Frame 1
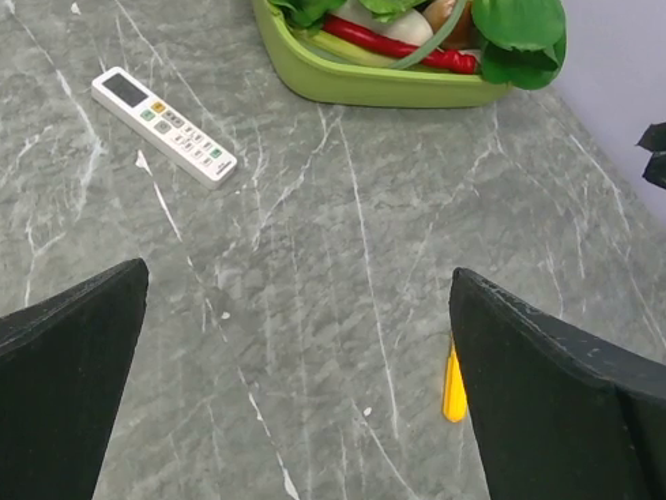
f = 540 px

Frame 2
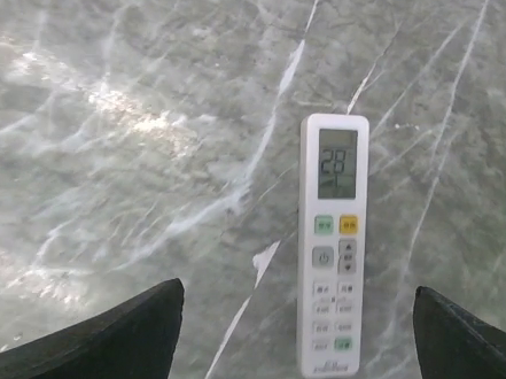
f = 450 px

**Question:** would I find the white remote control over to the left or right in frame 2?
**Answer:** right

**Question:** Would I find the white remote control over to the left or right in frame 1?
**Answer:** left

